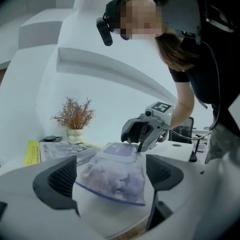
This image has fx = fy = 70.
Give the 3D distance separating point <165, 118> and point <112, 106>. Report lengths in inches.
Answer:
around 22.8 in
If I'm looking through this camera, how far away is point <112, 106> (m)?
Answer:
around 0.714 m
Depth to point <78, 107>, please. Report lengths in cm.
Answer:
around 33.9 cm
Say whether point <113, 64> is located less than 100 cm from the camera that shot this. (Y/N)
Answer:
Y
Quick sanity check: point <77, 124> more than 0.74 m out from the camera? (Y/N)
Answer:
N
